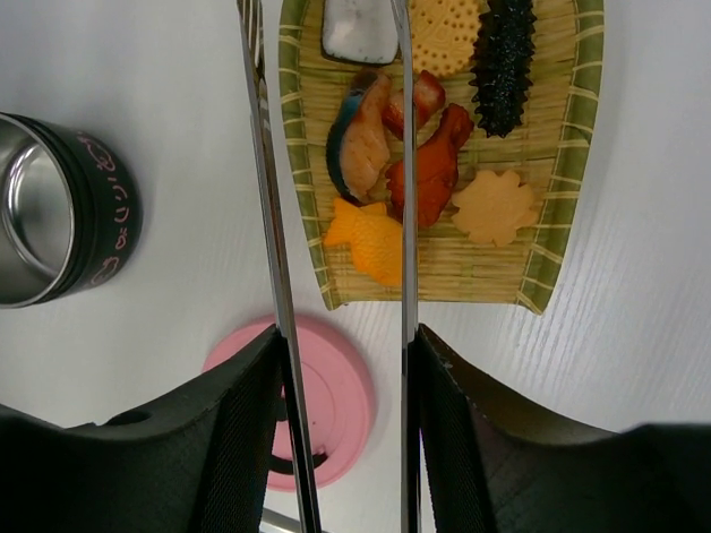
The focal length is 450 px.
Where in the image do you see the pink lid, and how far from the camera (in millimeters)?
(323,412), 294 millimeters

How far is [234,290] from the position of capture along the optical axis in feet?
1.018

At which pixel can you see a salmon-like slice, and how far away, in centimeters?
(359, 145), 25.4 centimeters

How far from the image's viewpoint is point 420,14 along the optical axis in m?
0.241

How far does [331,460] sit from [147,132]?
0.256 meters

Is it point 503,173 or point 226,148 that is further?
point 226,148

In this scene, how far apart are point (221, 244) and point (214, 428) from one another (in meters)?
0.250

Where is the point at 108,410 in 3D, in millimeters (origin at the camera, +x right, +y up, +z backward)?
(-195, -114, -347)

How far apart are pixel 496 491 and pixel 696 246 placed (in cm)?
26.3

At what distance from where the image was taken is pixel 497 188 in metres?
0.238

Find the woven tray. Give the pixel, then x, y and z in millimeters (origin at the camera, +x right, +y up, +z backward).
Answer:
(562, 220), at (109, 24, -231)

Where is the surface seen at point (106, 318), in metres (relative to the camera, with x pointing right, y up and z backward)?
(-0.188, -0.039, -0.335)

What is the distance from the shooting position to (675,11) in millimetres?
235

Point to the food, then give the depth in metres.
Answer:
(435,165), 0.236 metres

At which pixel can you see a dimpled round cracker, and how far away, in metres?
[446,27], 0.240 metres

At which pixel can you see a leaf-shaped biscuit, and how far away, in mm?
(491, 205), 238 mm

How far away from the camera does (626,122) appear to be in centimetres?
24.8

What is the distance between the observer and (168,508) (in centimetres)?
5.8

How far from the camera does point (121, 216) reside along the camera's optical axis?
0.289 meters

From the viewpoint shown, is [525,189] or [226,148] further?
[226,148]

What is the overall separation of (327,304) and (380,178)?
8.2 centimetres

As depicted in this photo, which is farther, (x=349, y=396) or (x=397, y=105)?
(x=349, y=396)

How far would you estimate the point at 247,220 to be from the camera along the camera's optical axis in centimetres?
30.1
